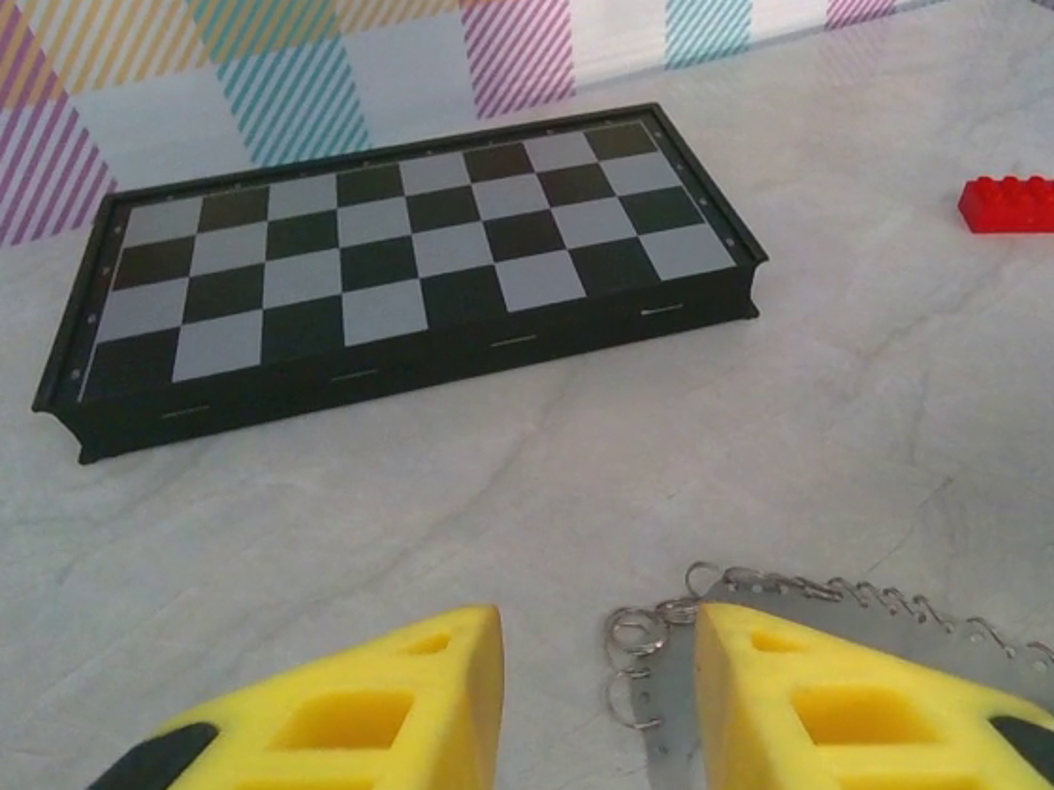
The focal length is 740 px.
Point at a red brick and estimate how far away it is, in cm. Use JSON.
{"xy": [1022, 204], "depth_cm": 45.0}
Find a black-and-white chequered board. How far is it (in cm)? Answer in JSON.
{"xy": [405, 269], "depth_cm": 39.0}
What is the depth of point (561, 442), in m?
0.36
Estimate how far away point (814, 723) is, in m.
0.07
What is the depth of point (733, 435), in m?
0.36
